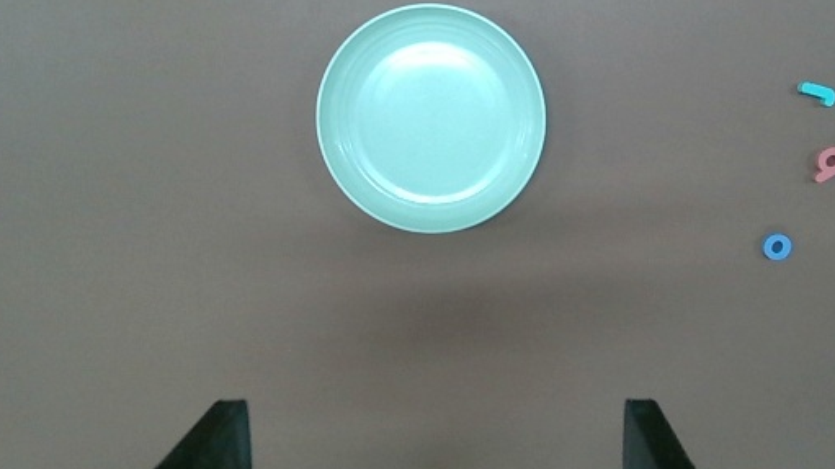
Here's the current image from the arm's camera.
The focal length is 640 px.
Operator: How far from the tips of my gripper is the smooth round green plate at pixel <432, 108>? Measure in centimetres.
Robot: Close to 41.9 cm.
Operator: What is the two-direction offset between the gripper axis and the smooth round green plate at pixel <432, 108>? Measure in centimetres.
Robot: Shift 3.2 cm to the left and 8.5 cm up.
